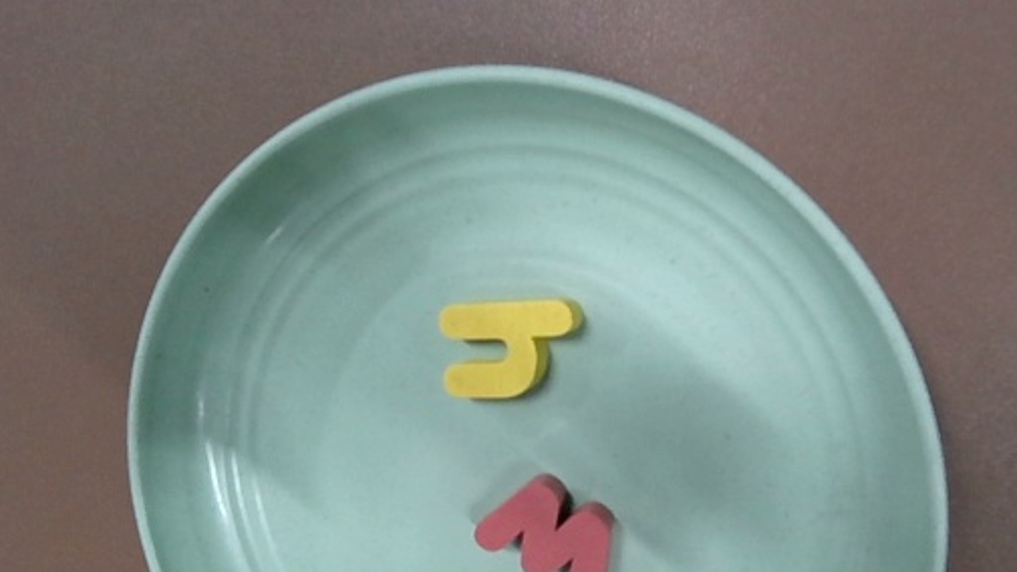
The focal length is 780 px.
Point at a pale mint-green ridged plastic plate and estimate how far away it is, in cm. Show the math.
Location: (736, 403)
Endpoints: (131, 469), (941, 469)
Apparent size = 941 − 131 = 810 px
True size ≈ 19.6 cm
Depth = focal length × true size ÷ apparent size = 780 × 19.6 ÷ 810 = 18.9 cm
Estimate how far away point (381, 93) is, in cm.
16.7
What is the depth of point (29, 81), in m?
0.221
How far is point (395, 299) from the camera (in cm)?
20.2
